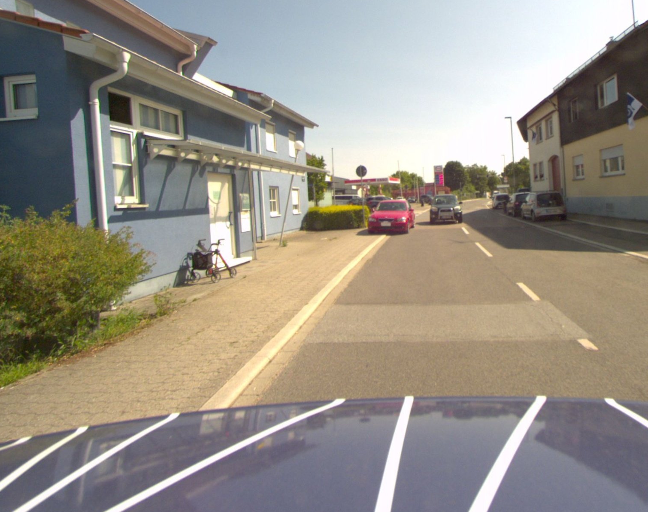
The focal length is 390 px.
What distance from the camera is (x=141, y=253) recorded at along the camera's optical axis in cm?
755

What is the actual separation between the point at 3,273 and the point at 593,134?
21.2 m

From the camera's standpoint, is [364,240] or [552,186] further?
[552,186]

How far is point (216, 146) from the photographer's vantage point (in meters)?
9.52

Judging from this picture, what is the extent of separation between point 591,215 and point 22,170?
21.3 m

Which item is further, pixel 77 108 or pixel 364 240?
pixel 364 240

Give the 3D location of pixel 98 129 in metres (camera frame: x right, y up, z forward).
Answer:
(-3.30, 1.96, 6.62)

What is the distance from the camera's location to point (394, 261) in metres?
10.2

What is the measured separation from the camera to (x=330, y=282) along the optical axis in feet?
26.9

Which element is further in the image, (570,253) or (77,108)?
(570,253)

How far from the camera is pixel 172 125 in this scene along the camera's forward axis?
27.6ft

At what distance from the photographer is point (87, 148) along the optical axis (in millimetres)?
6368

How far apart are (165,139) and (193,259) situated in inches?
94.3

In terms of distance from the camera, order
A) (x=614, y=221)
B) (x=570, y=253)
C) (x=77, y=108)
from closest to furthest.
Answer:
(x=77, y=108), (x=570, y=253), (x=614, y=221)

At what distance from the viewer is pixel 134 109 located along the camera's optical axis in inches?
292

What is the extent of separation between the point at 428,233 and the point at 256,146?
7.95 metres

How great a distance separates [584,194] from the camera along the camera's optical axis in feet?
60.6

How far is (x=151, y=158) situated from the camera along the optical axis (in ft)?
25.0

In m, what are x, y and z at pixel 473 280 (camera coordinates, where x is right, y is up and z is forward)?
(3.00, -0.52, 7.43)

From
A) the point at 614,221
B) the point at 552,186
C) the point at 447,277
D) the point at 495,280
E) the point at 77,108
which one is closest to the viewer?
the point at 77,108

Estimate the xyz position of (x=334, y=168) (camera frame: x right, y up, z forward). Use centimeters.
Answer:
(131, 842, 3753)

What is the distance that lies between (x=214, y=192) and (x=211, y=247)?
1.29m

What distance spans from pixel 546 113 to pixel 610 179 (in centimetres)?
988
